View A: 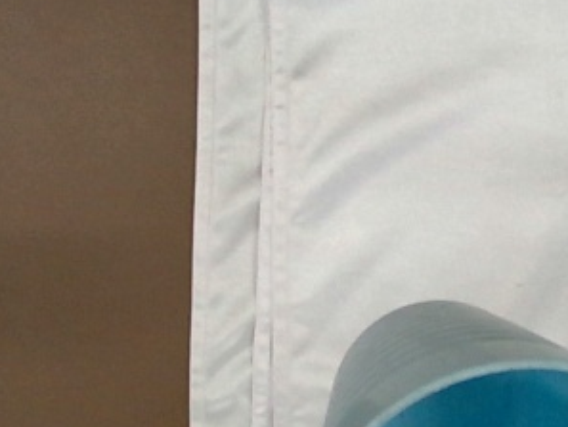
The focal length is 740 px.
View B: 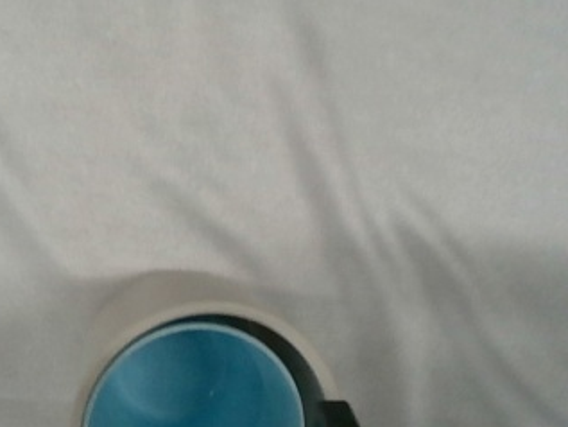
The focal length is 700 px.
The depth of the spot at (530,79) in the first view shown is 18.1 inches.
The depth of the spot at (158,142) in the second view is 12.1 inches.
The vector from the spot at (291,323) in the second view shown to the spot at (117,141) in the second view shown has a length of 4.6 inches.
